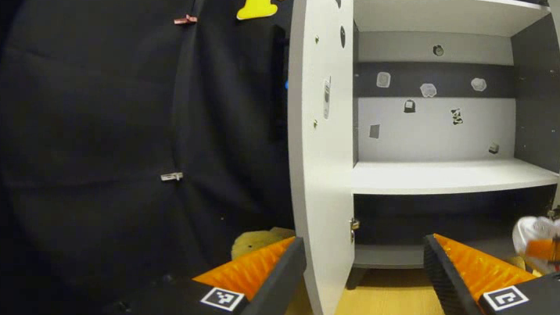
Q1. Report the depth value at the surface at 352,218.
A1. The depth is 0.467 meters.

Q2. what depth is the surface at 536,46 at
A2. Estimated at 0.296 meters.

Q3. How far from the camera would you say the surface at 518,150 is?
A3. Around 0.472 meters.

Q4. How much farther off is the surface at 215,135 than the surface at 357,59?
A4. 0.434 meters farther.

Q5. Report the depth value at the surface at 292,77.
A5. I'd say 0.217 meters.

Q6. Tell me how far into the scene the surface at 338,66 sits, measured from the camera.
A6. The surface at 338,66 sits about 0.320 meters away.

